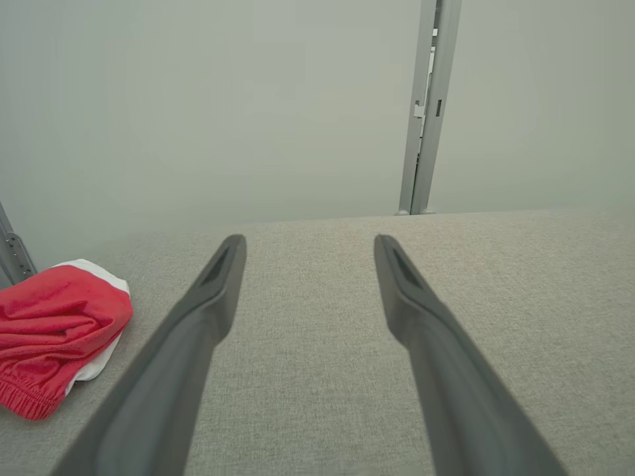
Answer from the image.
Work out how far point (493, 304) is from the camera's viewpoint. 12.4 inches.
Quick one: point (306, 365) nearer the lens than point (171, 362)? No.
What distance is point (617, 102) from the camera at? 29.0 inches.
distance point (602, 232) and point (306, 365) 17.9 inches.
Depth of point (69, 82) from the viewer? 23.6 inches.
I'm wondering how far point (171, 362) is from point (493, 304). 12.6 inches.
